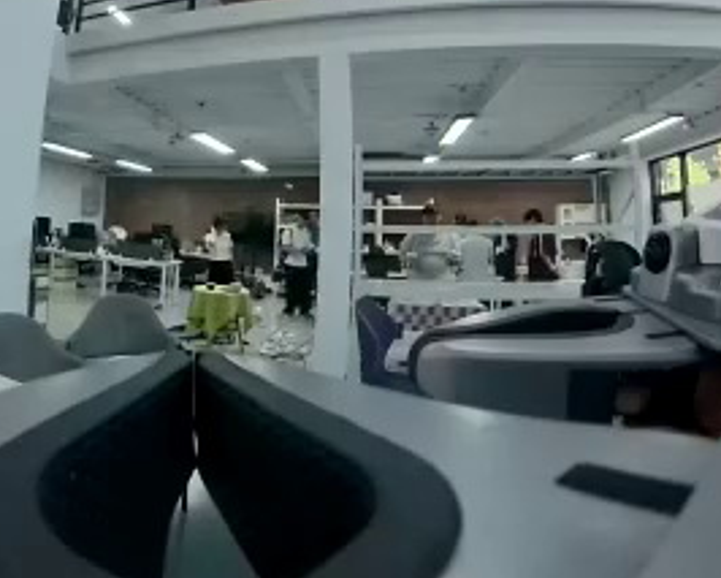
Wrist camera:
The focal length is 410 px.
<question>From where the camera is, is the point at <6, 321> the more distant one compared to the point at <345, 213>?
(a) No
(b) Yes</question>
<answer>a</answer>
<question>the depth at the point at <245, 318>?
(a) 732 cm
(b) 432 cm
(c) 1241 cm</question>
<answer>b</answer>
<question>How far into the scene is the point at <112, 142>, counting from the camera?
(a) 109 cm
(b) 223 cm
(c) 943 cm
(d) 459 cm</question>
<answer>d</answer>
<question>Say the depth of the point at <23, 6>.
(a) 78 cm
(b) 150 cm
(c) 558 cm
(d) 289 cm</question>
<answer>a</answer>
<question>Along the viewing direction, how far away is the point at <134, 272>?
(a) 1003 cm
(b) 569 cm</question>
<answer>b</answer>
